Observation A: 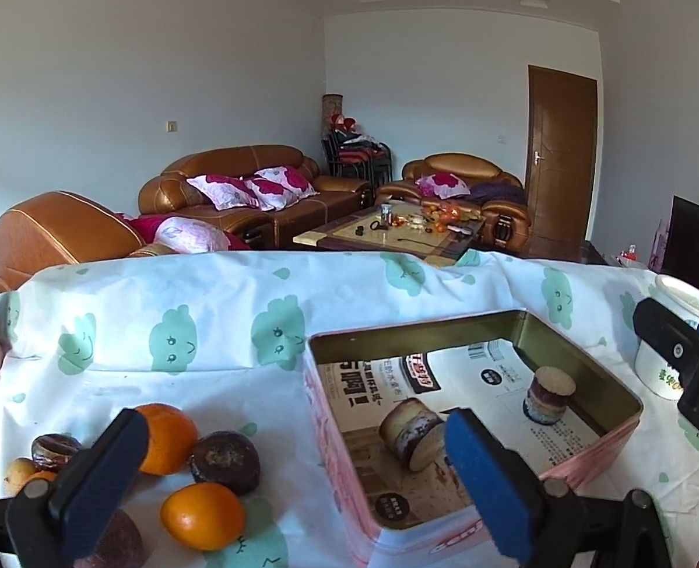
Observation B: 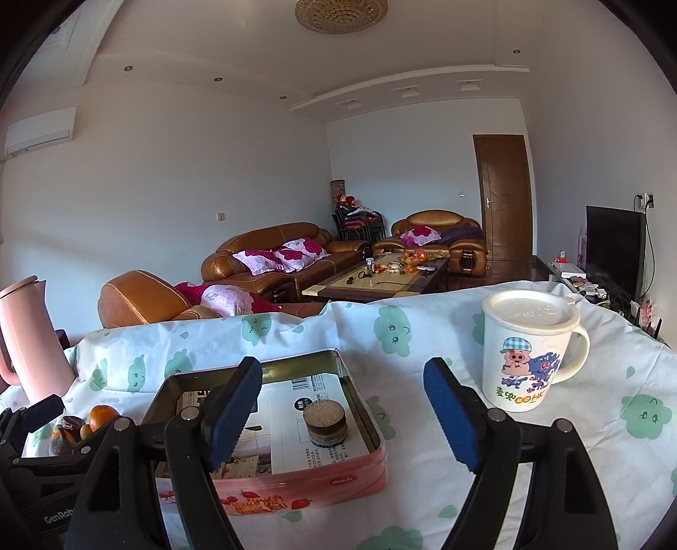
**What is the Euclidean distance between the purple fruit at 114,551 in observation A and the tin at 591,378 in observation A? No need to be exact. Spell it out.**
thirty-one centimetres

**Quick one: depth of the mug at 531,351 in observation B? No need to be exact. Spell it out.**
sixteen centimetres

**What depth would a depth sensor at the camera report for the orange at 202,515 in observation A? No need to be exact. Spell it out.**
twelve centimetres

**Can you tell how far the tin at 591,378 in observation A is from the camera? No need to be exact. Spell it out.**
twenty-one centimetres

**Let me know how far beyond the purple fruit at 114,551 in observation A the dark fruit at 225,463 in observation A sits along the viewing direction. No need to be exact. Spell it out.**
seven centimetres

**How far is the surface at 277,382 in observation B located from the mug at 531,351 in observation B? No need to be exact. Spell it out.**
twenty-five centimetres

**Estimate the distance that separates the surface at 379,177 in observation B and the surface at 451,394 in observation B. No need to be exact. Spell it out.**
four hundred sixty-one centimetres

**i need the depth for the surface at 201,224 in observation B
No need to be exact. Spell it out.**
two hundred forty-five centimetres

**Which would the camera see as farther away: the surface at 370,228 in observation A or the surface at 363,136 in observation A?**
the surface at 363,136 in observation A

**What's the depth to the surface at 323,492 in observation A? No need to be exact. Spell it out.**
seventeen centimetres

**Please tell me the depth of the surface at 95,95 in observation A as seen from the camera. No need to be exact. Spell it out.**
one hundred seventy-two centimetres

